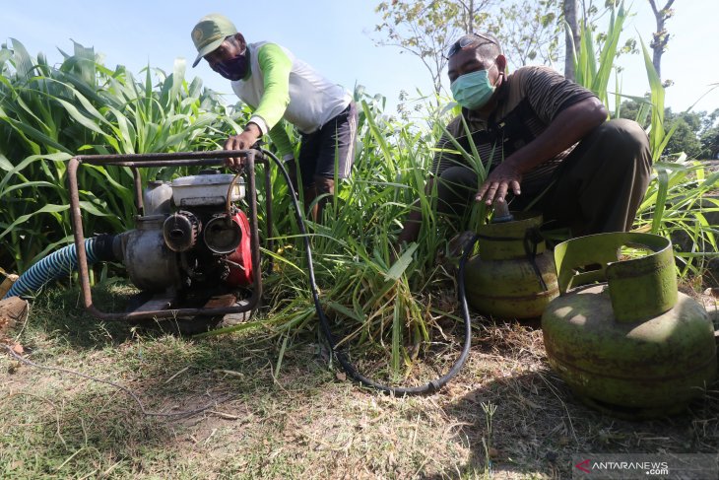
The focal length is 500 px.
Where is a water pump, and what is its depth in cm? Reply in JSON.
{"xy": [182, 237], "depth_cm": 134.1}
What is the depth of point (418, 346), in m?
1.248
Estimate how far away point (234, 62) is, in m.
1.707
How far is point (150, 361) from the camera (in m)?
1.282
